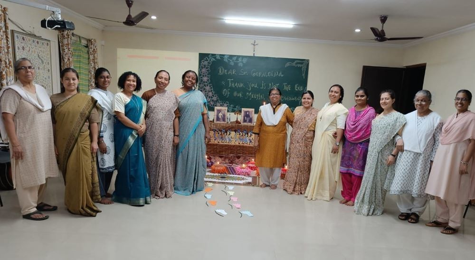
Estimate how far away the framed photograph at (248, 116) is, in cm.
481.6
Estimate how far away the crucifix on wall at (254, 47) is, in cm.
603.9
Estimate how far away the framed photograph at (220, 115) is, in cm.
482.4
